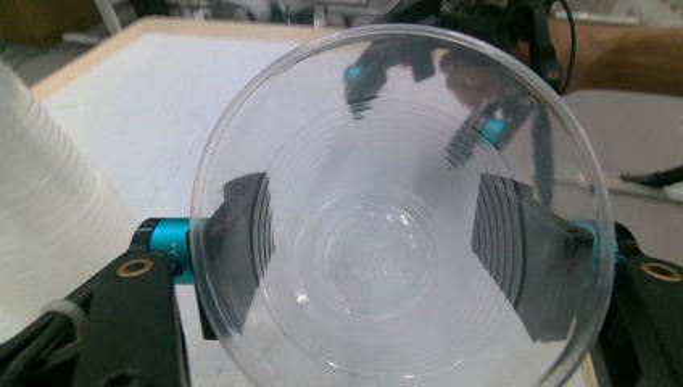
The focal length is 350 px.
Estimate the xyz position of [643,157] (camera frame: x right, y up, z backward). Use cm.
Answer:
(123.4, 14.9, -141.8)

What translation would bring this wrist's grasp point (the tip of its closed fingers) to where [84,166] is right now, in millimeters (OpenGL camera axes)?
(-128, 20, -47)

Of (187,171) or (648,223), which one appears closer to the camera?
(187,171)

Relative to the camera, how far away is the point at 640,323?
0.202 feet

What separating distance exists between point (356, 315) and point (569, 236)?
0.204ft

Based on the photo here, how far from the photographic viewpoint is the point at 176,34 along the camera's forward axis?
0.526m

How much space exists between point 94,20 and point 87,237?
2.682 metres

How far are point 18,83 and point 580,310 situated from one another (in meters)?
0.196

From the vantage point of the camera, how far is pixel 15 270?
0.146m

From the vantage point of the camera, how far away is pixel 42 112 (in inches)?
5.61

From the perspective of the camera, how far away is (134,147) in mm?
330

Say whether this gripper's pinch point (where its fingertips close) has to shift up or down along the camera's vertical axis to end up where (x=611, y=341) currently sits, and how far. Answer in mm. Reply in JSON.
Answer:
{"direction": "down", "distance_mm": 23}

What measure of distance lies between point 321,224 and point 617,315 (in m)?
0.082

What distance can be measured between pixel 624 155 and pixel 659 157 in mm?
138

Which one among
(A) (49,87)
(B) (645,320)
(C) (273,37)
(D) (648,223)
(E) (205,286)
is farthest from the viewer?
(D) (648,223)

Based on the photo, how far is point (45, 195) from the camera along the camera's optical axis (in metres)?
0.141

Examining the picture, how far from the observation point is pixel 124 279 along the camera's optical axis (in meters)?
0.067

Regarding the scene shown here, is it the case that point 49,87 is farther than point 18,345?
Yes

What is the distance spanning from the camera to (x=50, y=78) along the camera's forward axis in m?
0.429

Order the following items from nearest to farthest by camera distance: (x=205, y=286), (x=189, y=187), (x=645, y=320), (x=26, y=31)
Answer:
1. (x=645, y=320)
2. (x=205, y=286)
3. (x=189, y=187)
4. (x=26, y=31)

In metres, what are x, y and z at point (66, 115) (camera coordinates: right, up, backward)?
(-0.293, 0.083, -0.369)

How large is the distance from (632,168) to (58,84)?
5.793 feet

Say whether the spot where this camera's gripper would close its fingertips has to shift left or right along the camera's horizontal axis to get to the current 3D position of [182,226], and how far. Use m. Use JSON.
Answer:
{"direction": "left", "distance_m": 0.050}

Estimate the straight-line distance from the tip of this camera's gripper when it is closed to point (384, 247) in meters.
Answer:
0.012

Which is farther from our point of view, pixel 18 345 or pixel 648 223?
pixel 648 223

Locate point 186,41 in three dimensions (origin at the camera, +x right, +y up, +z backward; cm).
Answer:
(-22.9, 22.4, -51.0)

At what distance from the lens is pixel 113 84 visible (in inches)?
16.43
